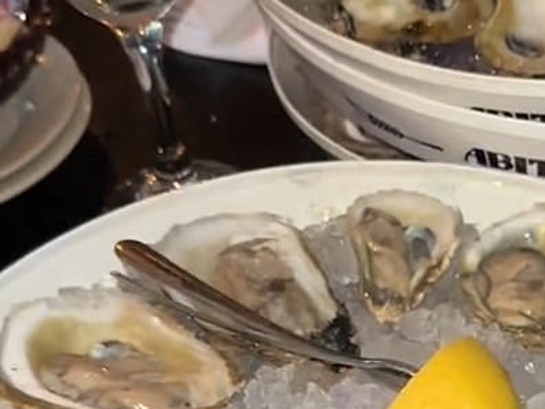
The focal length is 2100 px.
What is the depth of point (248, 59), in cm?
90.7
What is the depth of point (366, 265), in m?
0.695
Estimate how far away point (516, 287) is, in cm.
68.9
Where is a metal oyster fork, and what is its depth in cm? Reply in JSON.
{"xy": [237, 313], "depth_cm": 66.7}
